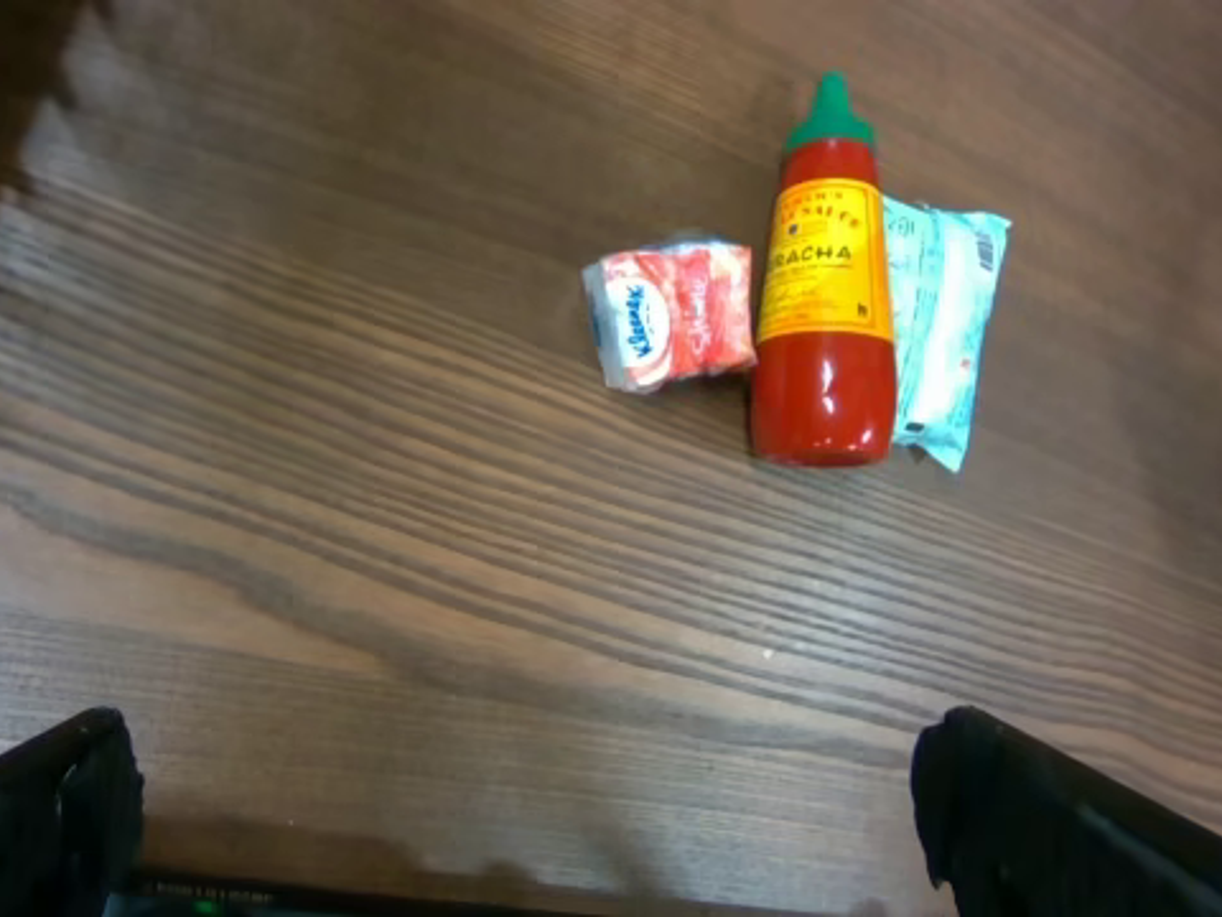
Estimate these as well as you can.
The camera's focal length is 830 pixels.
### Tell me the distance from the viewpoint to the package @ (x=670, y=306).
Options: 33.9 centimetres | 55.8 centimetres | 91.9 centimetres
33.9 centimetres

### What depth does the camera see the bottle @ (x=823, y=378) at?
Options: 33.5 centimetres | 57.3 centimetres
33.5 centimetres

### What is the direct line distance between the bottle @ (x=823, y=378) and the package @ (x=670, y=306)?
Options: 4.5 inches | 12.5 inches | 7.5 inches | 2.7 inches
2.7 inches

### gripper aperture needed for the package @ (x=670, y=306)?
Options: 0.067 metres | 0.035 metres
0.067 metres

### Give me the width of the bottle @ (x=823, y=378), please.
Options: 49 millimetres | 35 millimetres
49 millimetres

